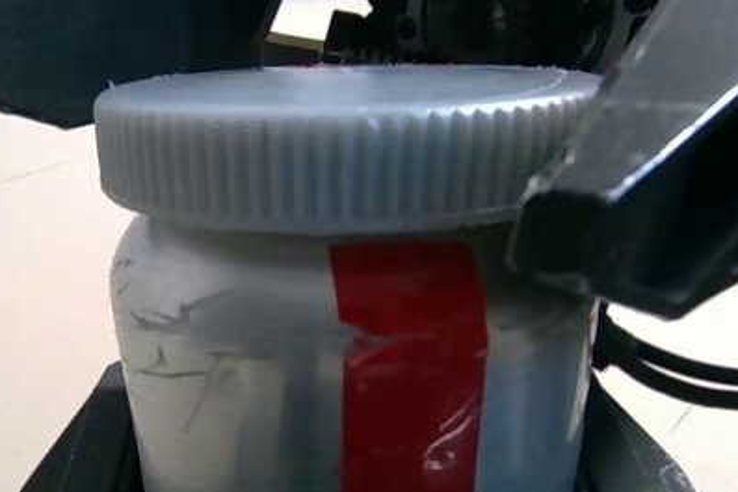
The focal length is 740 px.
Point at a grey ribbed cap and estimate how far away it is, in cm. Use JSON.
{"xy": [342, 151], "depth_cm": 6.4}
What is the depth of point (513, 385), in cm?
7.2
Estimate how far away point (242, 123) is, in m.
0.065
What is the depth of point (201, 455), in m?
0.078
